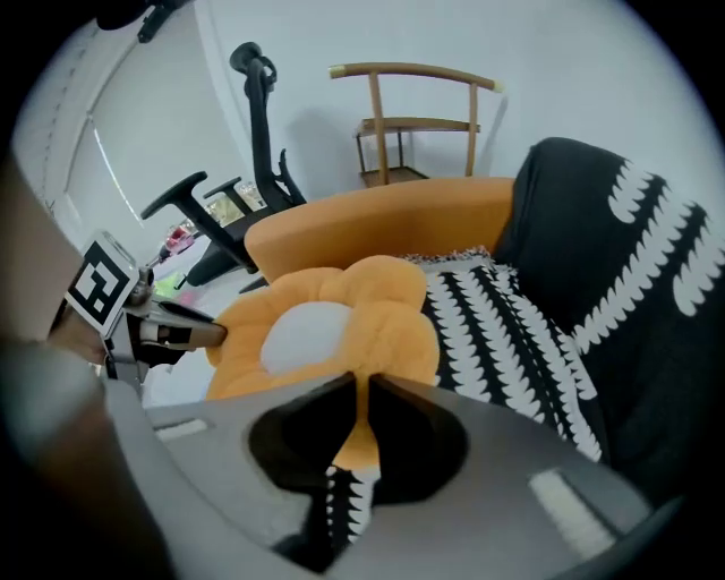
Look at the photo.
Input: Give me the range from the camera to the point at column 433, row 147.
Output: Approximately 0.612 metres.
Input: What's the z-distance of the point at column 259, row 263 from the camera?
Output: Approximately 0.323 metres.
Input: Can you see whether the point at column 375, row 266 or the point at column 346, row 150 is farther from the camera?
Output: The point at column 346, row 150.
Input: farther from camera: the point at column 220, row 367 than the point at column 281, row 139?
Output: No.
